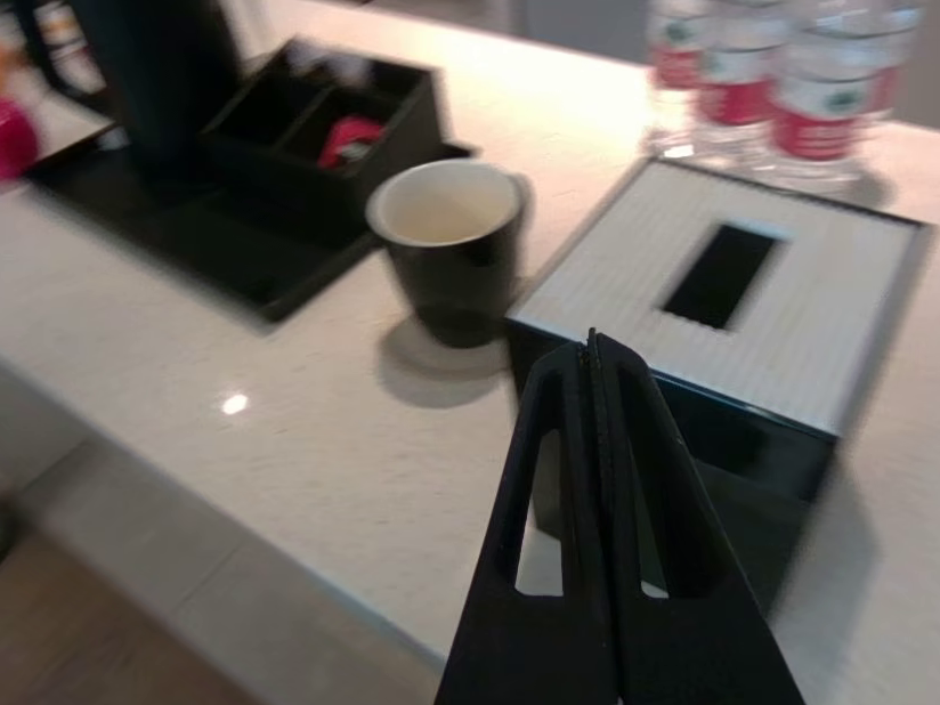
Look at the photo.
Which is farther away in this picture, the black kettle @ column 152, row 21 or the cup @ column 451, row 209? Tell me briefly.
The black kettle is further away.
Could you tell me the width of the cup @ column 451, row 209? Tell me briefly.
Maybe 3.3 inches.
